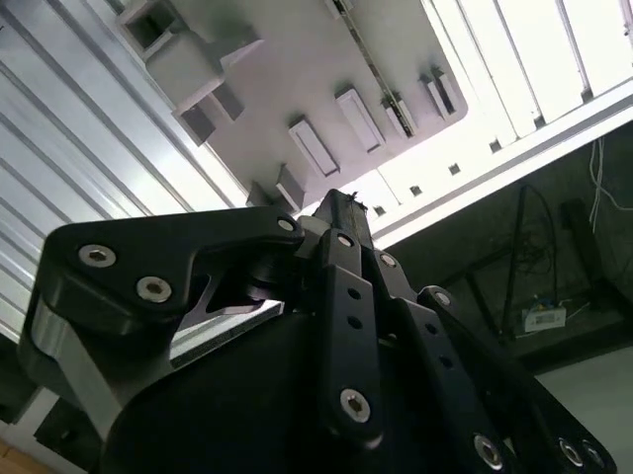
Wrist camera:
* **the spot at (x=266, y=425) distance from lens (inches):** 2.4
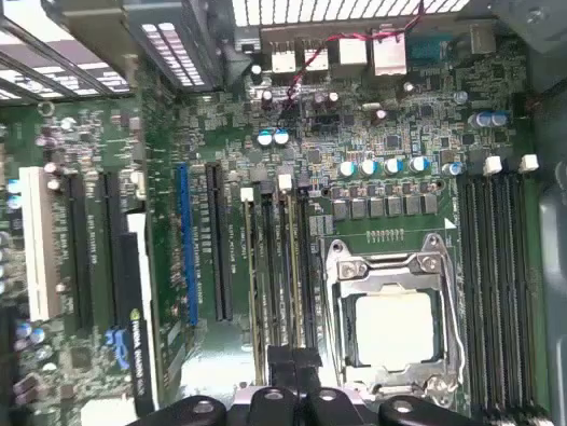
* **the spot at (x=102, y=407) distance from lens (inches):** 9.5
